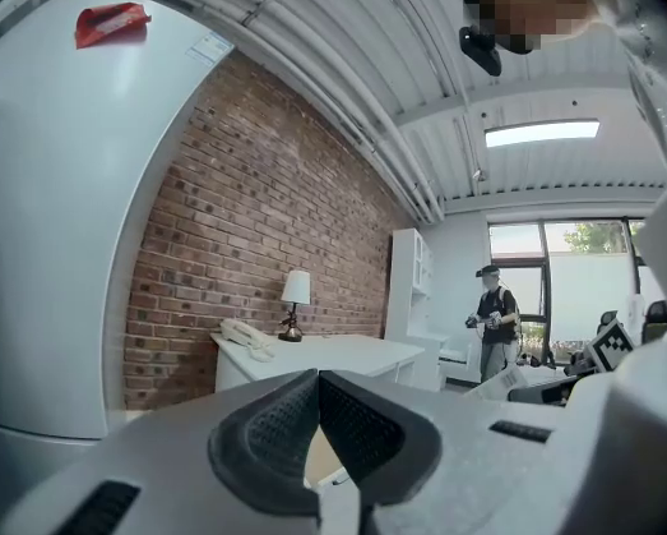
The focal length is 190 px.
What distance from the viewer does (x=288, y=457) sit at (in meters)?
0.066

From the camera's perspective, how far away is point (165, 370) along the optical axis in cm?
57.7

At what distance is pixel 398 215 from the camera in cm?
253.1

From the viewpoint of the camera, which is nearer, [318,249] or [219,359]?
[219,359]

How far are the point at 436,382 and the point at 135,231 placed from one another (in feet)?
7.702

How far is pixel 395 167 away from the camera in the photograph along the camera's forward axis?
6.365 ft

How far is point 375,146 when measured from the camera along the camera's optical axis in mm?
1740

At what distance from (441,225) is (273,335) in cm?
311.6

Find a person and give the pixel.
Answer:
(492, 318)

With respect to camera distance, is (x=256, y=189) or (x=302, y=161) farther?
(x=302, y=161)

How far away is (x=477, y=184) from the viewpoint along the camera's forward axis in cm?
243.5

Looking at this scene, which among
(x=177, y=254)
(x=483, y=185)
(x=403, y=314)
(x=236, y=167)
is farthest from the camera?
(x=483, y=185)

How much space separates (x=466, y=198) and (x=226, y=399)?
12.093ft

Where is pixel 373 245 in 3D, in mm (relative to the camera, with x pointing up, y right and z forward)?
(220, 399, 1938)

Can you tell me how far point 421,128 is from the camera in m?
1.772

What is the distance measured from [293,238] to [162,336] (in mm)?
876

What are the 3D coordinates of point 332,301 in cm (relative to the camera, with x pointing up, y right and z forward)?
(-25.9, -0.8, 143.0)

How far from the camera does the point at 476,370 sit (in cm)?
221.6
